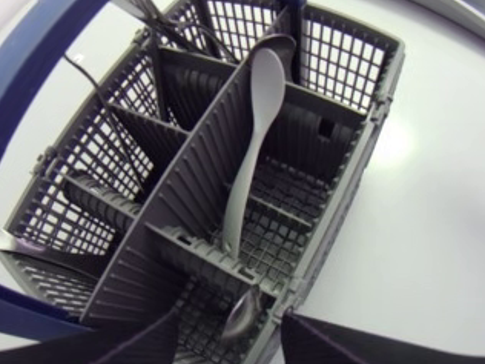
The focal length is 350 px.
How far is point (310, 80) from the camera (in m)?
0.240
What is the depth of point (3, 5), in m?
0.428
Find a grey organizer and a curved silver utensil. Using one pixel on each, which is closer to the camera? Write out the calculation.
Grey organizer: pixel (128, 149), depth ≈ 21.8 cm
Curved silver utensil: pixel (244, 315), depth ≈ 13.1 cm
Depths: 13.1 < 21.8
Answer: curved silver utensil
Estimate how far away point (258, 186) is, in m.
0.257
